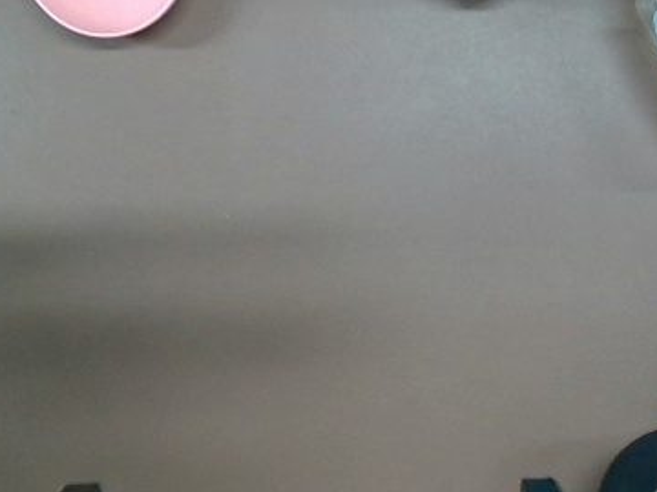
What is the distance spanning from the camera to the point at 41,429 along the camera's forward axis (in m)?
0.679

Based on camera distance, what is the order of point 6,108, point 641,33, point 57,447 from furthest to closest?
point 57,447 → point 6,108 → point 641,33

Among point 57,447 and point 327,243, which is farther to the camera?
point 57,447

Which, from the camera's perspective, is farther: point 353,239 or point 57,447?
point 57,447

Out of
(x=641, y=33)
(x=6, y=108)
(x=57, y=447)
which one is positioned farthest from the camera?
(x=57, y=447)

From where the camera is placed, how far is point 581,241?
24.30 inches

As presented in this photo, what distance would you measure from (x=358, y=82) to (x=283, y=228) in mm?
144

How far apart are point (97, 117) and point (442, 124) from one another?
30.1 centimetres

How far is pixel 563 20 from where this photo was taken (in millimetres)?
586

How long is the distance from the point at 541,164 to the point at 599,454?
278 mm

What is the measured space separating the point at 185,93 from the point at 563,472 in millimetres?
490

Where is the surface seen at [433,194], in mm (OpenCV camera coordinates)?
(93, -46, 618)

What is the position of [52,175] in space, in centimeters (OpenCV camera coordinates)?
(-24.5, -6.3, 63.6)

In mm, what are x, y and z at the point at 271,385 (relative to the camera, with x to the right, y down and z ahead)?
(-52, 128, 657)

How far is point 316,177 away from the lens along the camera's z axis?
622mm

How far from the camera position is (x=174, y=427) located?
26.39 inches

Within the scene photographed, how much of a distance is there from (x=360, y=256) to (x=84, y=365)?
27.5 centimetres

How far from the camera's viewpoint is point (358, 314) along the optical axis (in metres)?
0.641

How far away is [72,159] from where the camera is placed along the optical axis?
0.633m

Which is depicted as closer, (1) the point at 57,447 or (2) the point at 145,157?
(2) the point at 145,157

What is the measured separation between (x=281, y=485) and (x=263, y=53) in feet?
1.306

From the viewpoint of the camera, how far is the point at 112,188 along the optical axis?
0.635m

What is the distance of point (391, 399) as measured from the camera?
2.142 ft
